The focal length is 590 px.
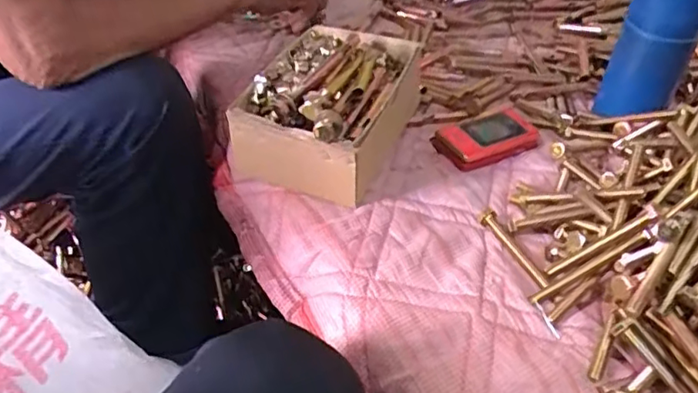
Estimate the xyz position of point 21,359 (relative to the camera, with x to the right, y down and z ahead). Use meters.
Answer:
(-0.265, 0.132, 0.480)

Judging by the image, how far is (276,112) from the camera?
53.8cm

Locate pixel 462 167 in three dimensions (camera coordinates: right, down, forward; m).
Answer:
(0.115, -0.029, 0.601)

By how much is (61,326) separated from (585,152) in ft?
1.763

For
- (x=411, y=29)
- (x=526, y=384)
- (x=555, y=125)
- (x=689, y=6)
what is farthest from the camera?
(x=411, y=29)

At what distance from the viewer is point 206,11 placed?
688 millimetres

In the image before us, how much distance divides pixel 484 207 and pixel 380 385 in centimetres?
20.3

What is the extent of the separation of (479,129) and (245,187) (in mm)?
253

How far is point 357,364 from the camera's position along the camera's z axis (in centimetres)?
44.6

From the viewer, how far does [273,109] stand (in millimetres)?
539

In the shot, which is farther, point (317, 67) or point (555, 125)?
point (555, 125)

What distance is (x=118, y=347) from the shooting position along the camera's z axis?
0.589m

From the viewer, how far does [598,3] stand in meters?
0.889

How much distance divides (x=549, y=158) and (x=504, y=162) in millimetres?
45

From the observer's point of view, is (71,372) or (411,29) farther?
(411,29)

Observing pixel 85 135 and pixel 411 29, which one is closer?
pixel 85 135

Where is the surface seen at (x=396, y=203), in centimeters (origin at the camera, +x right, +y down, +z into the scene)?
(4.4, 0.7, 54.8)

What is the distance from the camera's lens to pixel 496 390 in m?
0.405

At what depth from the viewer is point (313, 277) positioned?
0.499 m

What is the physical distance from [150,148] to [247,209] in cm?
11.5

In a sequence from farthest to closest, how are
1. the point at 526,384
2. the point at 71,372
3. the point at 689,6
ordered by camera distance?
the point at 689,6 → the point at 71,372 → the point at 526,384

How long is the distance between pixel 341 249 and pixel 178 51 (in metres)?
0.349

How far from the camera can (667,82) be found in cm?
64.4
